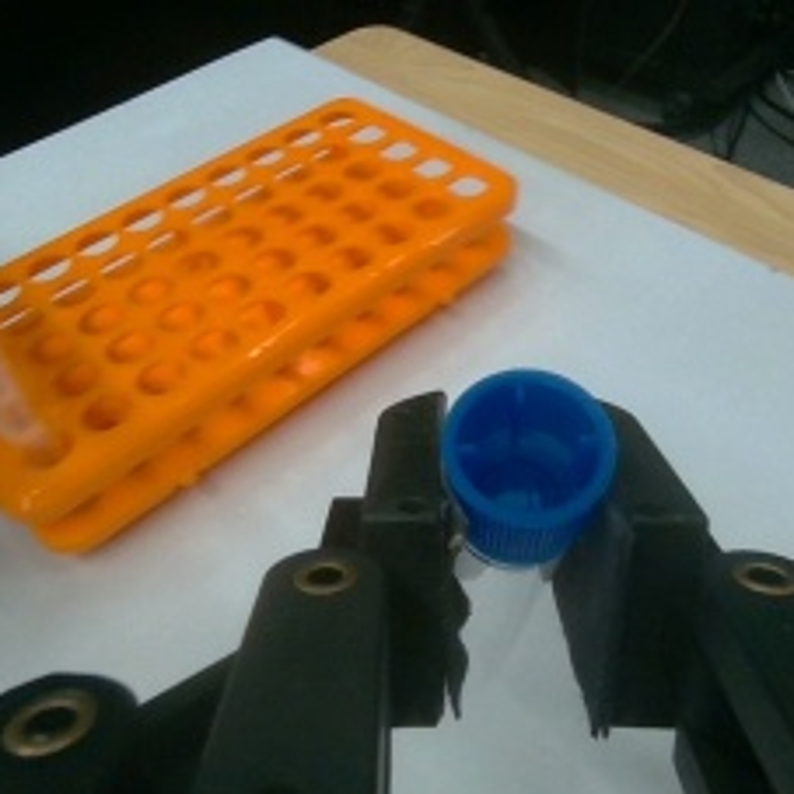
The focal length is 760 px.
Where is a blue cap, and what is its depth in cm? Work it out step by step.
Position in the image: (526, 435)
Endpoints: (529, 372), (529, 564)
Size in pixels = 564 − 372 = 192 px
Physical size ≈ 2.2 cm
Depth = focal length × physical size / size in pixels = 760 × 2.2 / 192 = 8.7 cm
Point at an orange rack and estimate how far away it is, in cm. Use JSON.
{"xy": [197, 306], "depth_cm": 29.4}
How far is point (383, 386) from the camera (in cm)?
32.6
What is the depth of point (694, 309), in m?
0.346
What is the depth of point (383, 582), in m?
0.070
